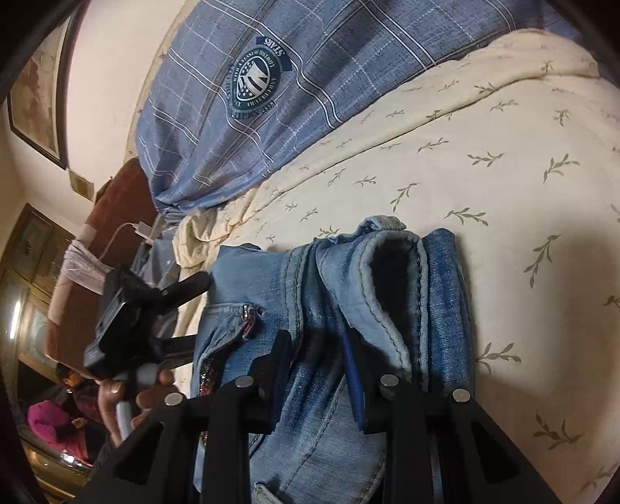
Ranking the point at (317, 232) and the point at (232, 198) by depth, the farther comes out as the point at (232, 198).
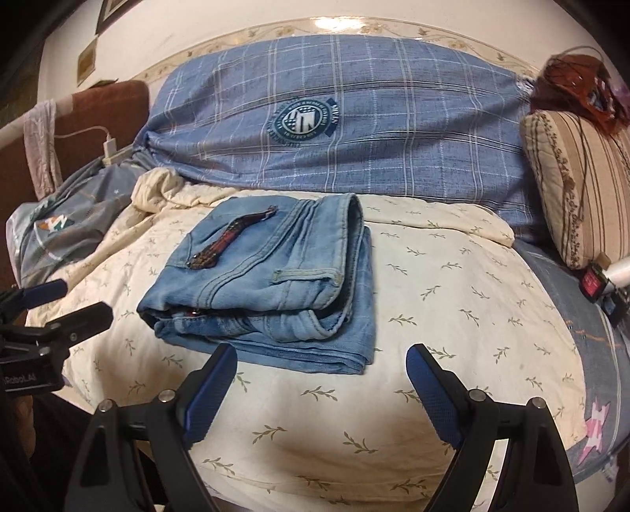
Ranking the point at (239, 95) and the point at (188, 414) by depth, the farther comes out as the point at (239, 95).
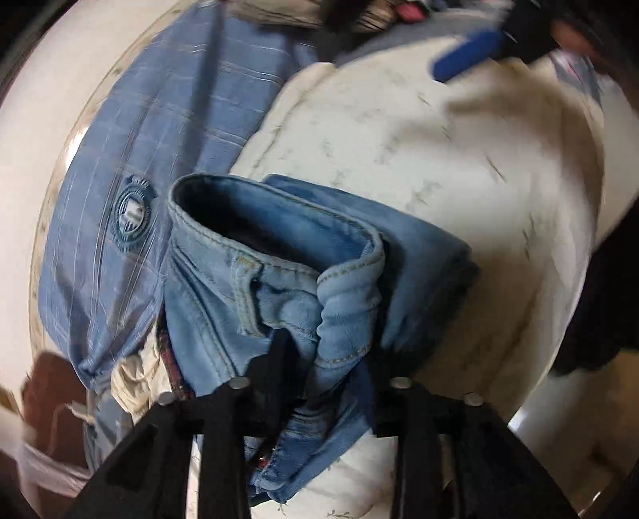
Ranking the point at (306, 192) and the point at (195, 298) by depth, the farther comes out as the point at (306, 192).
